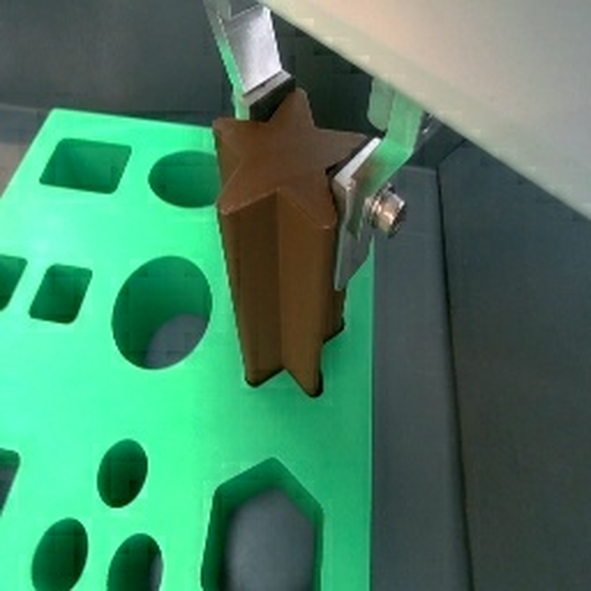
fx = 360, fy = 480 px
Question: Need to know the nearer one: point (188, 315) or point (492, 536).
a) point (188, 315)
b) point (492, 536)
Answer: b

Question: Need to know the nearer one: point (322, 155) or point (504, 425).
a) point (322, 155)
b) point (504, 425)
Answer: a

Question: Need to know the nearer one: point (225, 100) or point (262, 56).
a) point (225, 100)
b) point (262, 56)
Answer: b

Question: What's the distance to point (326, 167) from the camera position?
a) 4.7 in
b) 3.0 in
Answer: a

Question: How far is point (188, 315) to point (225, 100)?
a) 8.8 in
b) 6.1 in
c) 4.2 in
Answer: b

